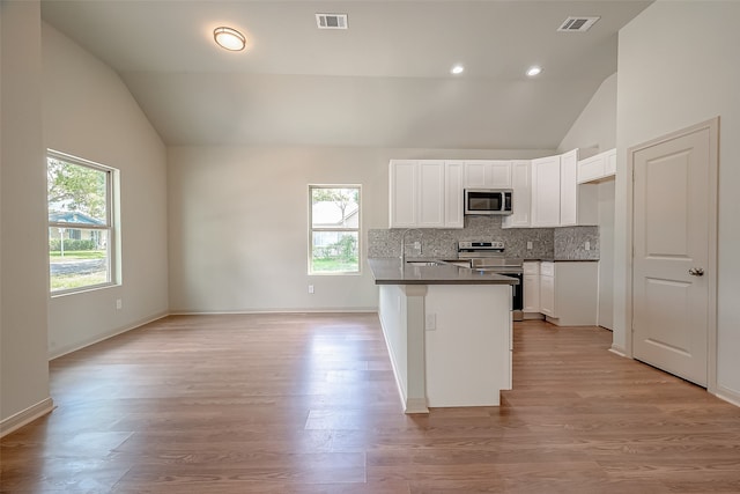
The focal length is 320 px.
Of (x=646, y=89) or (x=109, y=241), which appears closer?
(x=646, y=89)

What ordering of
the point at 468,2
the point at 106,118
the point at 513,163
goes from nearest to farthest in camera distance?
the point at 468,2
the point at 106,118
the point at 513,163

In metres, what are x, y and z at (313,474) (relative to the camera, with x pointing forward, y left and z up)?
(1.57, 0.28, -1.12)

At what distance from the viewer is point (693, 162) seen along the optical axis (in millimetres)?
2555

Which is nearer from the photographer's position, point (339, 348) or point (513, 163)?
point (339, 348)

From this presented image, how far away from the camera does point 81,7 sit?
2998 millimetres

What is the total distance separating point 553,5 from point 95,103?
4.94m

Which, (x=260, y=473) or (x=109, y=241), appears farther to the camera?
(x=109, y=241)

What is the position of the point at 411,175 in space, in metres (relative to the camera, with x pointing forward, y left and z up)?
(4.83, -0.62, 1.09)

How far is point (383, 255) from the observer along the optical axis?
5211 millimetres

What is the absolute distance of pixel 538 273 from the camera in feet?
15.3

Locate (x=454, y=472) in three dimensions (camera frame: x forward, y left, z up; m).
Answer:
(1.57, -0.42, -1.11)

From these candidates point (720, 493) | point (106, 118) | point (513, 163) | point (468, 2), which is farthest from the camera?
point (513, 163)

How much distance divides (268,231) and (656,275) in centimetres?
481

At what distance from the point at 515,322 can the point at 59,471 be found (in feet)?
15.7

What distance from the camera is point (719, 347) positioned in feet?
7.80

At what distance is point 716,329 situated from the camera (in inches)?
94.7

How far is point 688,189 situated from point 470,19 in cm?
244

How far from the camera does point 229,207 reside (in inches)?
201

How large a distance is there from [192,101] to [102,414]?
3870 millimetres

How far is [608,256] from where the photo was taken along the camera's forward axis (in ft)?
13.7

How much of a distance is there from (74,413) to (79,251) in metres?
2.20

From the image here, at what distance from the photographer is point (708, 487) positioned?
1473mm
